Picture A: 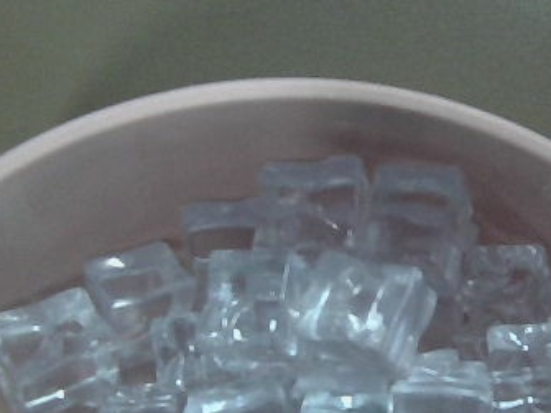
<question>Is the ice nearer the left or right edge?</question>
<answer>Left.</answer>
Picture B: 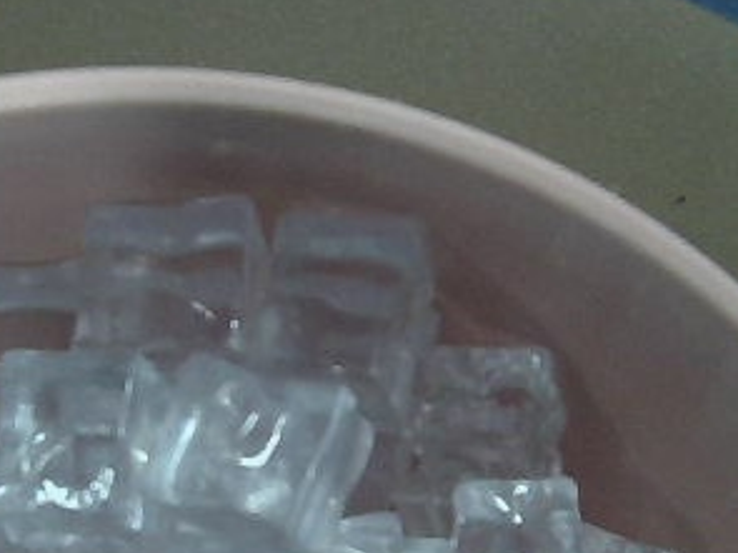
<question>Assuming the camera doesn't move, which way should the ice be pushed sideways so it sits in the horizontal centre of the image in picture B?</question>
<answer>Right.</answer>
